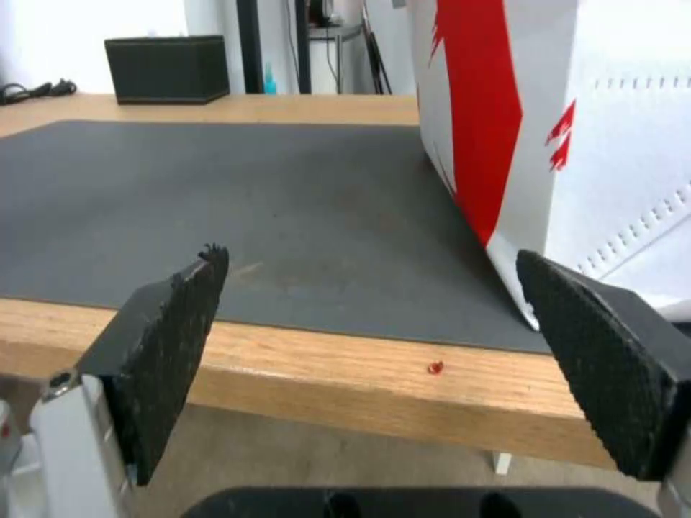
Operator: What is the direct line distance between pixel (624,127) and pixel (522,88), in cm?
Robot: 5 cm
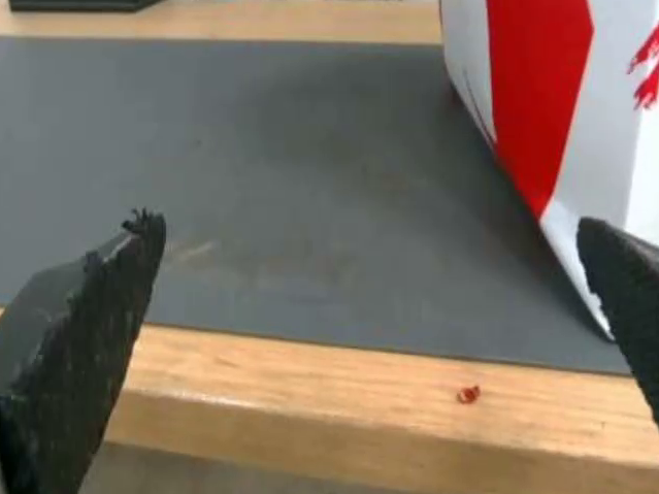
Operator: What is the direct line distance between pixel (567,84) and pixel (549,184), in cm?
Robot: 3 cm
